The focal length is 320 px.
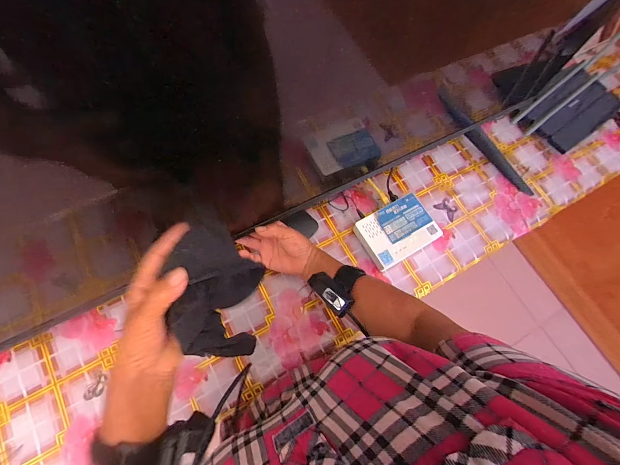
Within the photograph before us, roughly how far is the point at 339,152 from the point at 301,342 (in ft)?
1.26

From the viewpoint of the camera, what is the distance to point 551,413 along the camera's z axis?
190mm

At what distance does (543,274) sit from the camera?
1599 mm

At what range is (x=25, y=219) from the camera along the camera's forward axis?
23.44 inches

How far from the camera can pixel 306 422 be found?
27.2cm

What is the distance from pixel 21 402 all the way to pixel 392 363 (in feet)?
1.94

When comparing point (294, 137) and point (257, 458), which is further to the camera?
point (294, 137)

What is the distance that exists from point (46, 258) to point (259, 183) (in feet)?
1.36

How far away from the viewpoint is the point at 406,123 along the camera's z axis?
78.0 centimetres

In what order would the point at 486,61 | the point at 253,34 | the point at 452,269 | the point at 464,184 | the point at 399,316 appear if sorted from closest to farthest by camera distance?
the point at 399,316
the point at 253,34
the point at 452,269
the point at 464,184
the point at 486,61

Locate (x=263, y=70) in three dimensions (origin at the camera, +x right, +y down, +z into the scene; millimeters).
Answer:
(-83, -293, 573)

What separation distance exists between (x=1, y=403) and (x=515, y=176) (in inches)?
41.75

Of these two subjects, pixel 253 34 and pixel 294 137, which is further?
pixel 294 137

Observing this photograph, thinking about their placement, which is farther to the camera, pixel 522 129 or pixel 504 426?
pixel 522 129

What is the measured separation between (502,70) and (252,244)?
0.72 meters

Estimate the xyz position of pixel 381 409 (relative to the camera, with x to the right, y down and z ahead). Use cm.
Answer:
(5.4, 13.5, 24.1)

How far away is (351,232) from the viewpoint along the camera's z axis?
63.9cm

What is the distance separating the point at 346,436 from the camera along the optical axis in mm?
236

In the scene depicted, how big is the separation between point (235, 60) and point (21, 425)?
2.259 ft

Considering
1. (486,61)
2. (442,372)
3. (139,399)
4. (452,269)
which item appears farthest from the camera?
(486,61)

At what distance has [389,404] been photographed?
0.24 meters

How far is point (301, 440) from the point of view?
25.5cm

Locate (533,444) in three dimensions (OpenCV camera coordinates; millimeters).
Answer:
(124, 117, 175)
